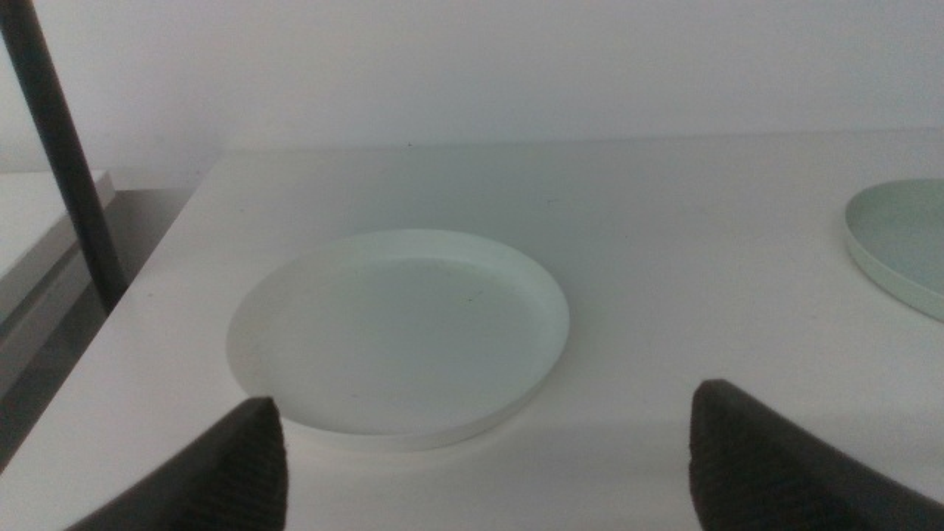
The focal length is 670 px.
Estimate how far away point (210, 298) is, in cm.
41.9
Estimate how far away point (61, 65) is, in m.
0.571
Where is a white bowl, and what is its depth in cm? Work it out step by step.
Position in the image: (400, 332)
Endpoints: (243, 300), (555, 364)
Span in pixels = √((555 - 243)² + (364 - 300)²) = 318 px
Real span ≈ 18.1 cm
Depth = focal length · real span / span in pixels = 670 · 18.1 / 318 = 38.1 cm
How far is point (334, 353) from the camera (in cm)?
36.5
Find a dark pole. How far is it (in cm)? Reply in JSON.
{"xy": [64, 148], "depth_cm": 40.2}
